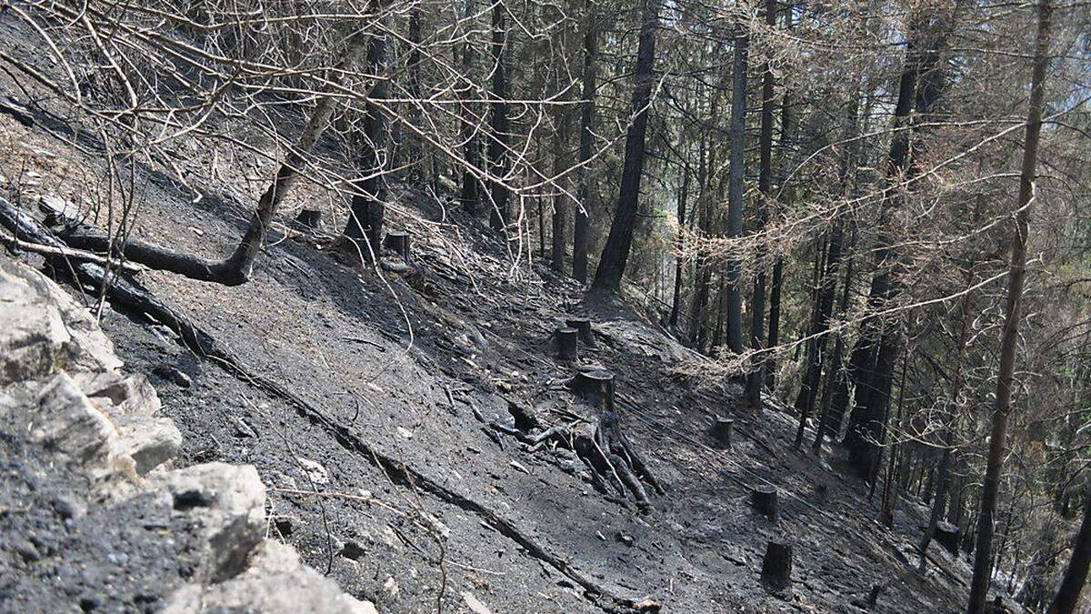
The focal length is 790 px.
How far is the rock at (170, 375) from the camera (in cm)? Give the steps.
Opposite edges: (154, 367), (192, 383)
Physical span ≈ 22.4 cm
Apparent span = sqrt((192 - 154)^2 + (383 - 367)^2) = 41 px
Depth = focal length * physical span / apparent span = 790 * 22.4 / 41 = 431.6 cm
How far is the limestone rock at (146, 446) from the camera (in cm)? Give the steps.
Opposite edges: (134, 418), (159, 466)
Physical span ≈ 18.6 cm
Apparent span = sqrt((159 - 134)^2 + (466 - 418)^2) = 54 px
Depth = focal length * physical span / apparent span = 790 * 18.6 / 54 = 272.1 cm
